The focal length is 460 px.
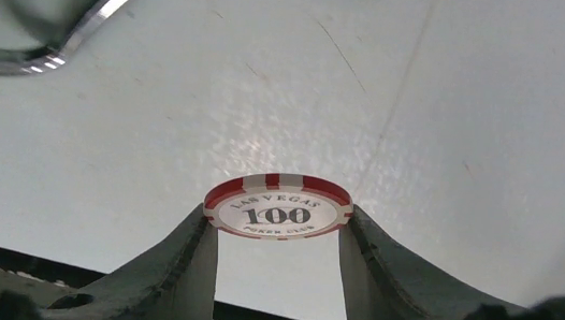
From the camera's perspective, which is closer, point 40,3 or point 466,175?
point 40,3

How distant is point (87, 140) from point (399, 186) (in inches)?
6.08

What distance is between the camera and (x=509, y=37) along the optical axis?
16.0 cm

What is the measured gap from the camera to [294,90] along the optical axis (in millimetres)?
190

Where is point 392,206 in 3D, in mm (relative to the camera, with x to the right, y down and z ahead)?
(55, 23, 230)

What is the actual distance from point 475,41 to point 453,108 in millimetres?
30

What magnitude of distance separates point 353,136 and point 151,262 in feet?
0.413

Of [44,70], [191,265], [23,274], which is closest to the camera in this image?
[191,265]

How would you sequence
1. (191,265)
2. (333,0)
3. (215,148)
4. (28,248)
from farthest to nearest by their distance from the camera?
1. (28,248)
2. (215,148)
3. (333,0)
4. (191,265)

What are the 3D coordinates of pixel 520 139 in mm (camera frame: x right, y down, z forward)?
(98, -9, 189)

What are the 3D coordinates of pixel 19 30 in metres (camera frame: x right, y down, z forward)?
(-0.108, -0.053, 0.188)

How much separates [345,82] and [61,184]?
17.2 cm

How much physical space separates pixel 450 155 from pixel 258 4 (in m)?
0.104

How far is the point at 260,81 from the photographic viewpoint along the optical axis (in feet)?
0.620

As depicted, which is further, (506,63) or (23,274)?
(23,274)

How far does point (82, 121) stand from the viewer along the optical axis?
221 millimetres

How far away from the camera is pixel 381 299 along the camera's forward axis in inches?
3.41

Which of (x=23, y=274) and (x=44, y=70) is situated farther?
(x=23, y=274)

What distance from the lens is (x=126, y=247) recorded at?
29.5 centimetres

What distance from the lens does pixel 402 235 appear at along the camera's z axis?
0.244 metres

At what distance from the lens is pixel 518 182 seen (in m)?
0.206

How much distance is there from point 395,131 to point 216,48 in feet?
0.268

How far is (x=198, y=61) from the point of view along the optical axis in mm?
187
